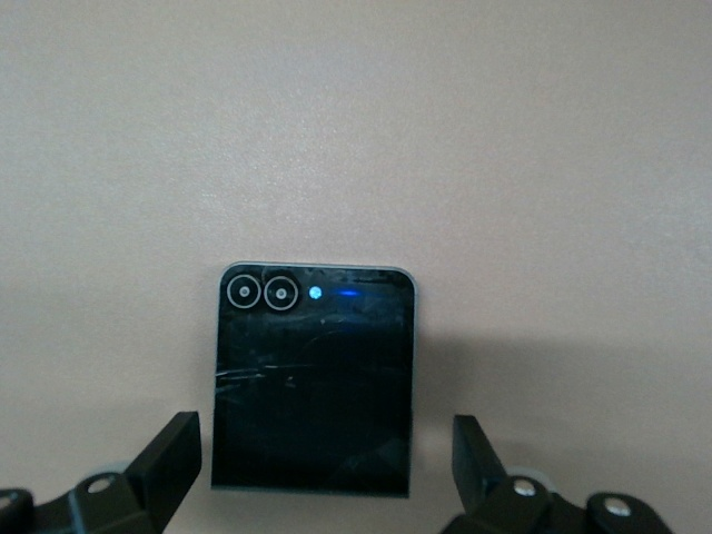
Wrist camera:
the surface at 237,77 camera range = 6.7 inches
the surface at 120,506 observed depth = 3.9 inches
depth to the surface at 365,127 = 6.7 inches
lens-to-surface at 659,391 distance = 6.5 inches
